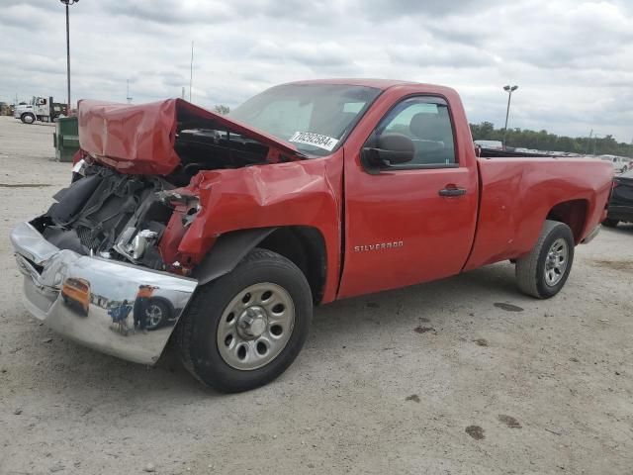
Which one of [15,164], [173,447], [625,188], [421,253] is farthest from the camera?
[15,164]

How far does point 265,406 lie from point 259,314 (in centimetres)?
52

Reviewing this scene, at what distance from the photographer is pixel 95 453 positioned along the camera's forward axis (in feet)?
8.41

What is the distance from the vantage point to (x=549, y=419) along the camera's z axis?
10.4 feet

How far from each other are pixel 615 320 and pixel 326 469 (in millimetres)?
3693

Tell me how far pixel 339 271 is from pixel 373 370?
0.70 metres

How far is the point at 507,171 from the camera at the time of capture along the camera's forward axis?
4.62 metres

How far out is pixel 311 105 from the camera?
410cm

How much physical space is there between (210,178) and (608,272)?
19.3ft

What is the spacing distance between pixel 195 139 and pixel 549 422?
2.87 meters

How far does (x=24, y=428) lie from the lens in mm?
2707

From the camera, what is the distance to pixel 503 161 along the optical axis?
4.62 metres

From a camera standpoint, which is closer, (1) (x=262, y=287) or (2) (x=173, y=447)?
(2) (x=173, y=447)

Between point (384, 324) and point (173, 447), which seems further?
point (384, 324)

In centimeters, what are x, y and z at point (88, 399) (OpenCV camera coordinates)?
(-127, 90, 304)

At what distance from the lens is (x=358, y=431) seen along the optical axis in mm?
2895

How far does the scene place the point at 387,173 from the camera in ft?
12.2

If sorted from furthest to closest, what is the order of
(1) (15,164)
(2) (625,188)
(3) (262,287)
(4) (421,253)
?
(1) (15,164) → (2) (625,188) → (4) (421,253) → (3) (262,287)

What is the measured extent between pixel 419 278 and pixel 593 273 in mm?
3660

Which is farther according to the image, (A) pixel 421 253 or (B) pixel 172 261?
(A) pixel 421 253

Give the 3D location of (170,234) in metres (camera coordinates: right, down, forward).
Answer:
(-0.80, -0.02, 3.00)

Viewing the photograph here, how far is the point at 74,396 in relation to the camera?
3049 mm

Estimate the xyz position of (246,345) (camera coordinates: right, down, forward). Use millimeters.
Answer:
(-407, 633, 3189)
